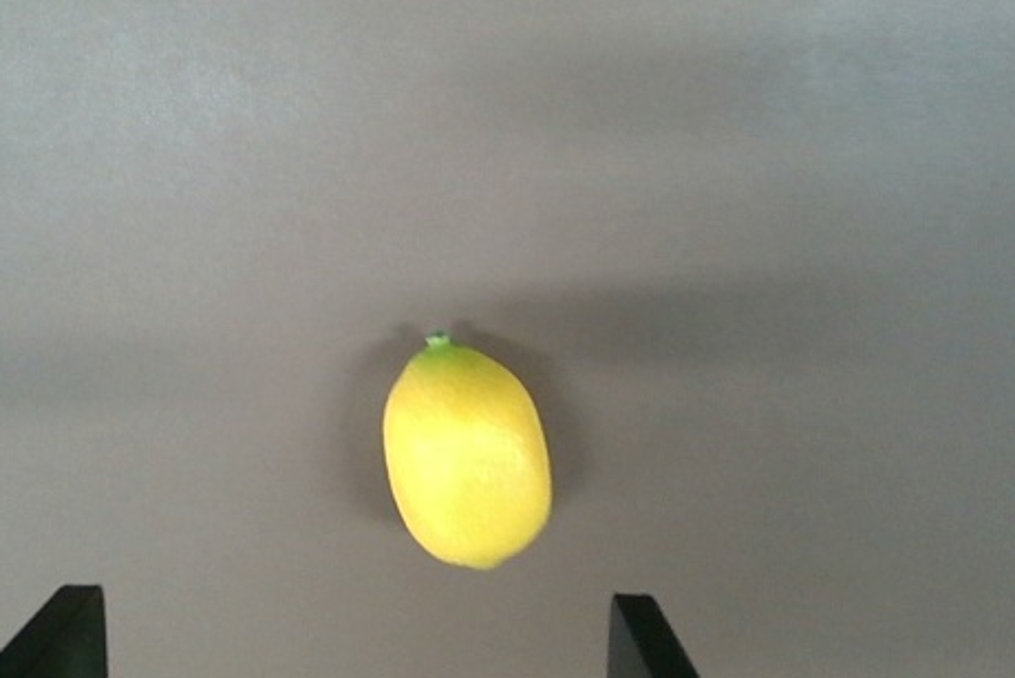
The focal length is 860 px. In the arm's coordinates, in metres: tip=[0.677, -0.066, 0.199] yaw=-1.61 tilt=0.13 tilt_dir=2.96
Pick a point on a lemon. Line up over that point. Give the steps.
Lemon: pixel (462, 433)
Spot straight below the gripper: (393, 382)
Error right in the picture ≈ 0.025 m
Error up in the picture ≈ -0.012 m
Picture right, in the arm's axes = (cos(yaw), sin(yaw)) = (cos(-1.61), sin(-1.61)) = (-0.039, -0.999)
Picture up, in the arm's axes = (-sin(yaw), cos(yaw)) = (0.999, -0.039)
Move = error right × picture right + error up × picture up = 0.025 × (-0.039, -0.999) + (-0.012) × (0.999, -0.039) = (-0.013, -0.025) m
Target = tip + move = (0.677, -0.066) + (-0.013, -0.025) = (0.664, -0.091) m
Length of the move = √((-0.013)² + (-0.025)²) = 0.028 m
Already lined up (within 0.02 m)? 0.028 ≥ 0.02, so no
